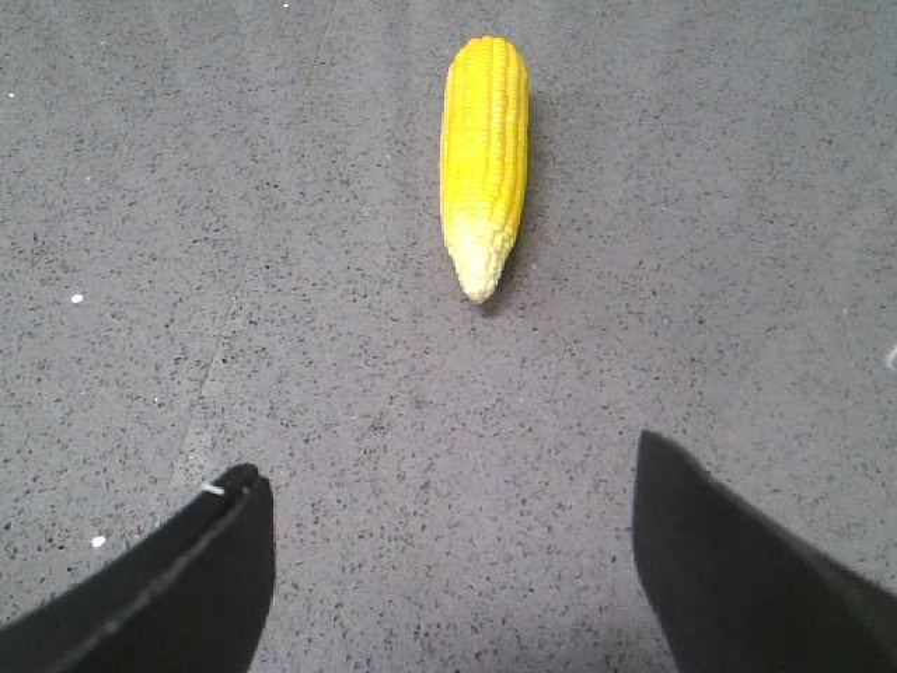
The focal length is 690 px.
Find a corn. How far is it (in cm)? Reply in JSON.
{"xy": [487, 83], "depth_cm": 38.4}
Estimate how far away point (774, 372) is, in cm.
32.5
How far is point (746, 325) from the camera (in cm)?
34.2
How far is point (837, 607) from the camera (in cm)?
6.9
